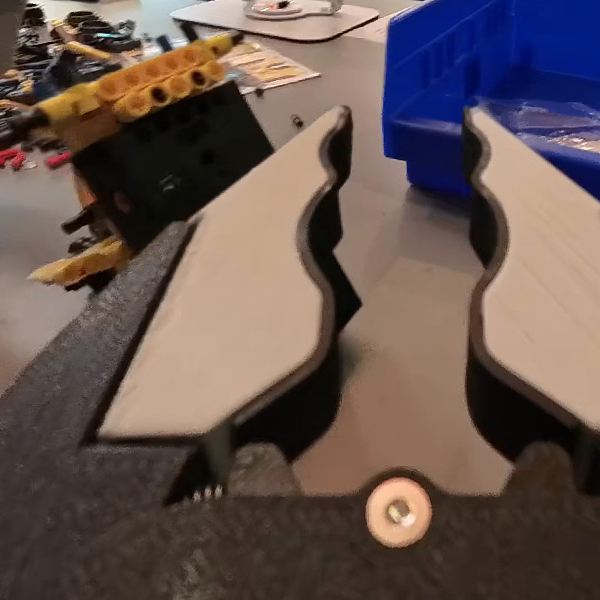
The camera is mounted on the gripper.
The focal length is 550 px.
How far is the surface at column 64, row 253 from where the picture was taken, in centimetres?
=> 31.1 cm
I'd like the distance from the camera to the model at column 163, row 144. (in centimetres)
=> 18.5 cm
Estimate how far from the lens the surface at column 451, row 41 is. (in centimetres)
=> 33.4 cm
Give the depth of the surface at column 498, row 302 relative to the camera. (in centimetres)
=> 7.8 cm
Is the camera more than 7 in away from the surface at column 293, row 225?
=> No
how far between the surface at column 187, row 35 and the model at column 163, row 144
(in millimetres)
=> 462 mm
